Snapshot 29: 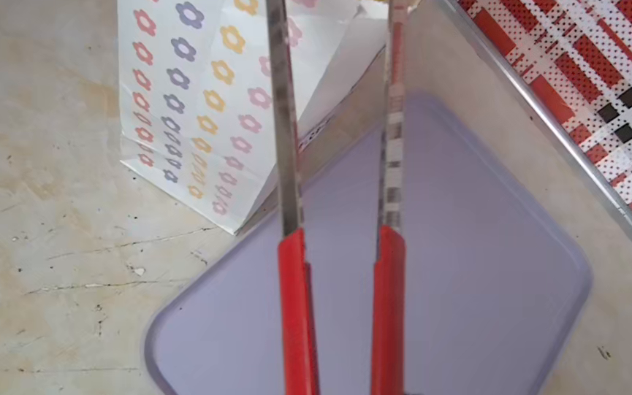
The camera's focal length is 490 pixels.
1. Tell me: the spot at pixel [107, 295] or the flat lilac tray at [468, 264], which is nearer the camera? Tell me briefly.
The spot at pixel [107, 295], it seems.
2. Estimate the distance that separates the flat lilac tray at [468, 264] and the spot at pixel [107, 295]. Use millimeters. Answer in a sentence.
It comes to 315 mm.
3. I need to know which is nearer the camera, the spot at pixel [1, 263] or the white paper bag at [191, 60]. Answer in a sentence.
The white paper bag at [191, 60] sits closer.
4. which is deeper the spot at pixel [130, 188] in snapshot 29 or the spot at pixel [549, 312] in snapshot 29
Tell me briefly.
Probably the spot at pixel [549, 312] in snapshot 29.
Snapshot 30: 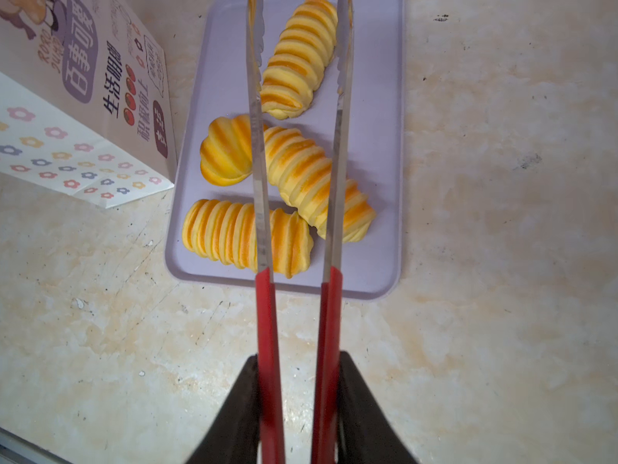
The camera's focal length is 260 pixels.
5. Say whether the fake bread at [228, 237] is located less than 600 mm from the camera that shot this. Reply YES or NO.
YES
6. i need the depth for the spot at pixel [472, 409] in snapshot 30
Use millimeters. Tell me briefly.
Somewhere near 242 mm.
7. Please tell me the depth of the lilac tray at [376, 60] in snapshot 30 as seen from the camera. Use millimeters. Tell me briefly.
About 314 mm from the camera.
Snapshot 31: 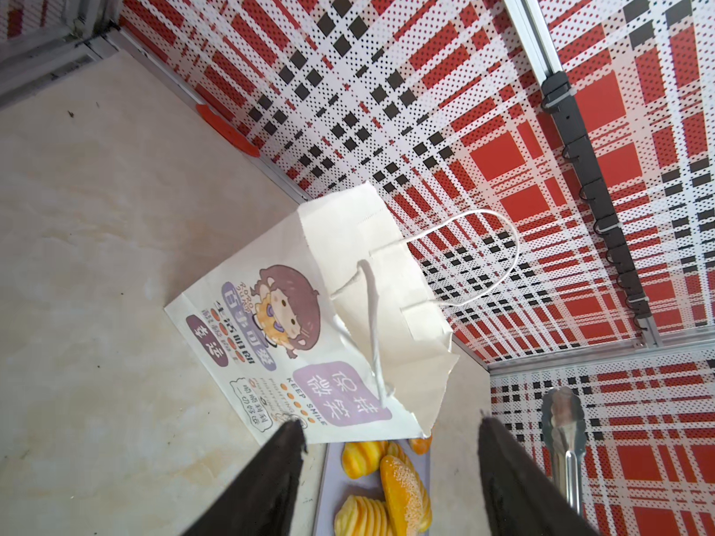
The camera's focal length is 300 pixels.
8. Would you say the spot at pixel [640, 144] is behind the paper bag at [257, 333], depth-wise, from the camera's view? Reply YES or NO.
YES
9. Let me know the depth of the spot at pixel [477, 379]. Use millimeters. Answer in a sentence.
It's 890 mm away.
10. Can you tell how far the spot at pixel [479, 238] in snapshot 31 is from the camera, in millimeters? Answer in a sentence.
I'd estimate 643 mm.
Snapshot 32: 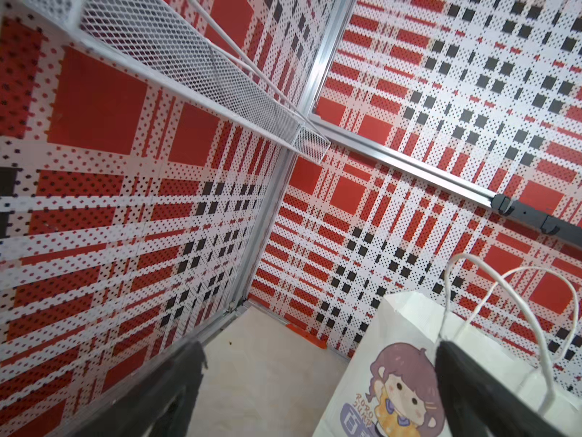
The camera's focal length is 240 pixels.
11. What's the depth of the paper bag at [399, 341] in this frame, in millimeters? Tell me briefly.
234 mm or so.
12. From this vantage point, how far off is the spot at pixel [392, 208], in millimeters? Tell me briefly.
Depth: 549 mm.
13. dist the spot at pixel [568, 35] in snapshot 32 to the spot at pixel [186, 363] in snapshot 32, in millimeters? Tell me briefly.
Approximately 737 mm.
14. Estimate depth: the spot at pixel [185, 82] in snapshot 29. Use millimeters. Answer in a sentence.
The depth is 275 mm.
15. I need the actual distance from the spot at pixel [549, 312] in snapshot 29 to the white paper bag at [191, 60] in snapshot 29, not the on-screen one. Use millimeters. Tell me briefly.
Around 407 mm.
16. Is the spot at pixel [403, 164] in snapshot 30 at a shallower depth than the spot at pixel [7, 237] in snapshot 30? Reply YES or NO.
YES
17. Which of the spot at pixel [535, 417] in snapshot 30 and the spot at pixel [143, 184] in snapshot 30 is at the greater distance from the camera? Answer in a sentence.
My answer is the spot at pixel [143, 184] in snapshot 30.
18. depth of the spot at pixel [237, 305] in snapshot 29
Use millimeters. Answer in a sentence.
The spot at pixel [237, 305] in snapshot 29 sits about 396 mm away.
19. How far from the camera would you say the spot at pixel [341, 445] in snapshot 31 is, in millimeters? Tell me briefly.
Roughly 504 mm.
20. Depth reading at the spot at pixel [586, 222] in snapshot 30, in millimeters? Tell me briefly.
Approximately 255 mm.
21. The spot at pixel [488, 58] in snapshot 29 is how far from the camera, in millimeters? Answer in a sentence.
The camera is 627 mm from the spot at pixel [488, 58] in snapshot 29.
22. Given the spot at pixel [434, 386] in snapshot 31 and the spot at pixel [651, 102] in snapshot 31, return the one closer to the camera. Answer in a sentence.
The spot at pixel [434, 386] in snapshot 31 is in front.
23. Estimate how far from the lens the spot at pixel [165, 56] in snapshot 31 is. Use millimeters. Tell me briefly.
Close to 520 mm.
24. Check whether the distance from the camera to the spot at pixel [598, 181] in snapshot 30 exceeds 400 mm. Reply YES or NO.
NO
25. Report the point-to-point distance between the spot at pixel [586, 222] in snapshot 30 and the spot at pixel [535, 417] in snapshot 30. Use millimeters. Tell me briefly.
Around 172 mm, point to point.
